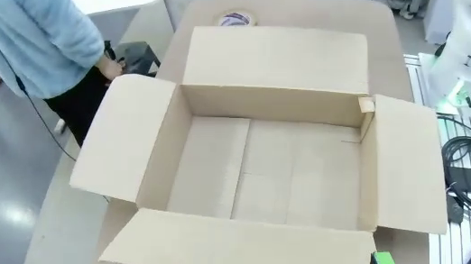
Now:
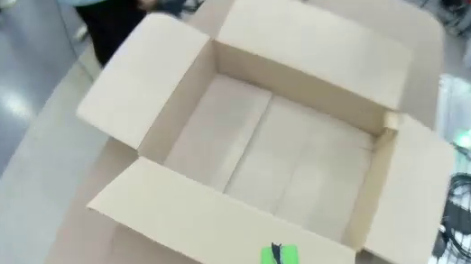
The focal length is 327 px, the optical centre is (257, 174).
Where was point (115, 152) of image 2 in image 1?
[116, 214]
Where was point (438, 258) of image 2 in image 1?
[459, 224]
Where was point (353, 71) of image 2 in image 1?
[316, 72]
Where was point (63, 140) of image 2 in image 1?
[71, 230]
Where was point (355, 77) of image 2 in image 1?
[319, 77]
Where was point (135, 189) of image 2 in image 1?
[143, 235]
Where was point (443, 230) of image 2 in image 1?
[454, 195]
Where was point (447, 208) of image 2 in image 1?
[451, 174]
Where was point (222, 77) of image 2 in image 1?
[199, 119]
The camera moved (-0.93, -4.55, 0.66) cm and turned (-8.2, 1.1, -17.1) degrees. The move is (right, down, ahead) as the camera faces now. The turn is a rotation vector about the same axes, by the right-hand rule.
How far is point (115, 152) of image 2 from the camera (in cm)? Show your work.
Match in image 1: (116, 214)
Lens distortion: too large to triangulate
Depth by eye: about 56.7 cm
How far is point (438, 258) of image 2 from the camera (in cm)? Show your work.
Match in image 1: (459, 224)
Lens distortion: too large to triangulate
Depth by eye: about 67.5 cm
